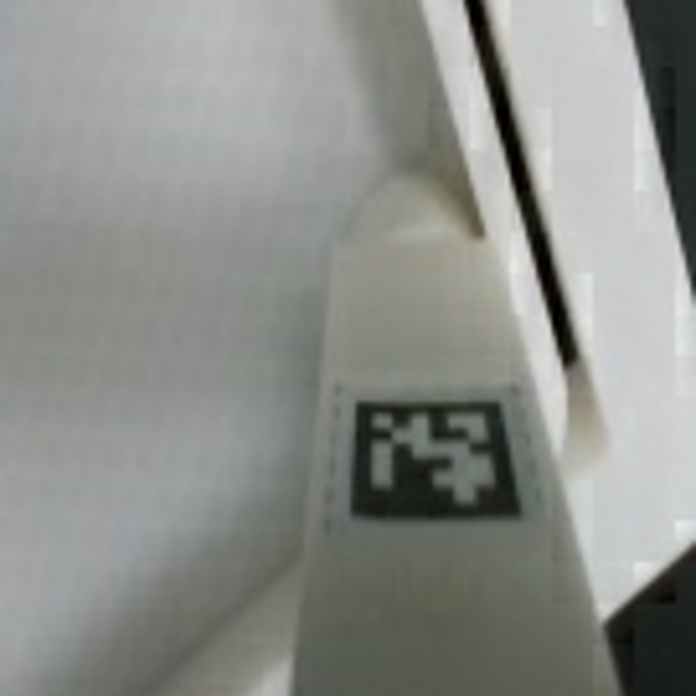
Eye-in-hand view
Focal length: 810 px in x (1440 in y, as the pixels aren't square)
What's the depth of point (616, 549) in this frame? In cm, please. Reply in plain English.
Answer: 16.2 centimetres or so.
How much farther into the scene does point (234, 688) lie than point (322, 595)? In cm, please. Reply in plain English.
Answer: by 9.5 centimetres
Tell me the distance from the camera to point (461, 363). In cm, please. Reply in plain English.
Answer: It's about 11.0 centimetres away.
Tell me how far it is between point (183, 621) and point (461, 363). In cm, please. Reply in plain English.
Answer: Around 11.0 centimetres.
